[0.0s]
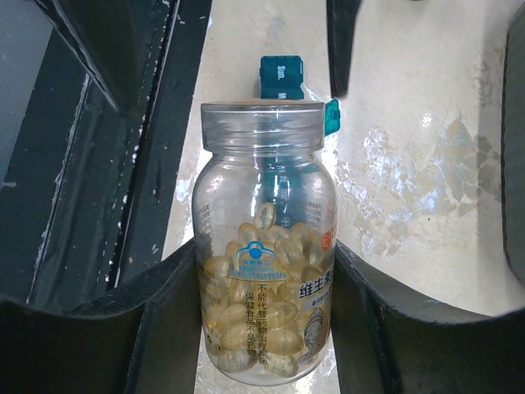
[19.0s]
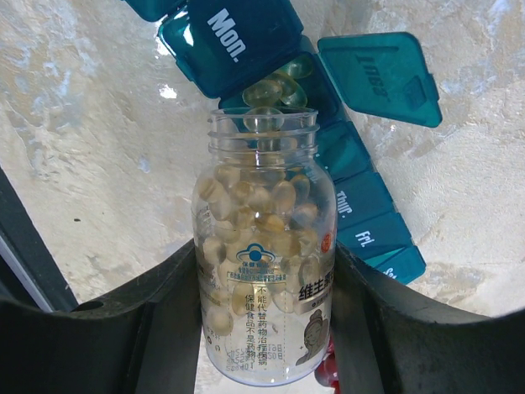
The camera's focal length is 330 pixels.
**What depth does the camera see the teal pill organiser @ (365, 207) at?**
15.1 cm

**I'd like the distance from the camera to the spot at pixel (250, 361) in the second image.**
10.8 cm

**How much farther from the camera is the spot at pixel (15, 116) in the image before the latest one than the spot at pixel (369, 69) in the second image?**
22.5 cm

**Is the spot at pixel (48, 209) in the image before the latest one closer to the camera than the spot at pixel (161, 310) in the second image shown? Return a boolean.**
false

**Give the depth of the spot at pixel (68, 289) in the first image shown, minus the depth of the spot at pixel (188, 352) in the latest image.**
17.7 cm

